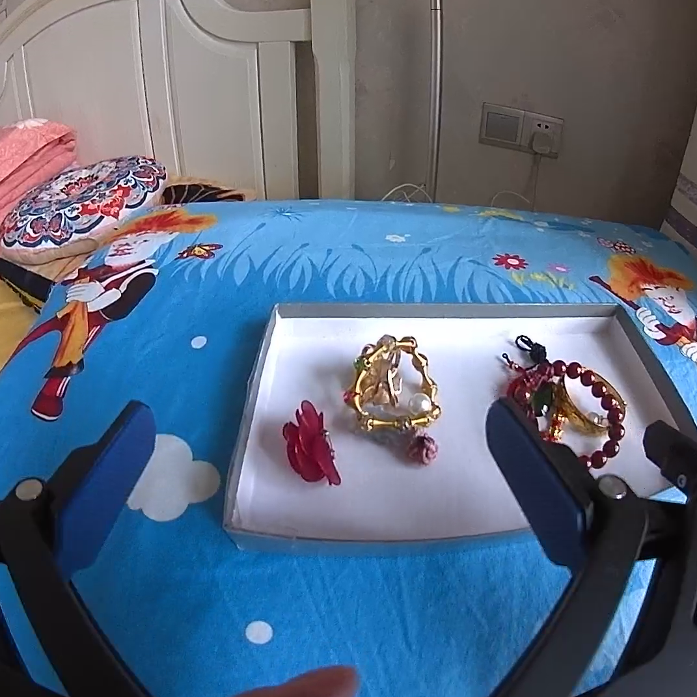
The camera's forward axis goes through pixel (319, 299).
Query: Where is the red flower clip located with respect to the camera? Answer as x, y, z in cm, with axes x right, y down, z forward.
Result: (-0.5, 7.7, 19.1)
Query: Hey, could you tell me where the pearl sits relative to the gripper camera? Give me x, y, z in cm, with the axes defined as x right, y down, z forward.
Result: (6.0, 6.7, 23.0)
Query: What is the camera-relative position of the green stone, in cm, with the axes x right, y down, z forward?
Result: (15.0, 6.9, 23.6)
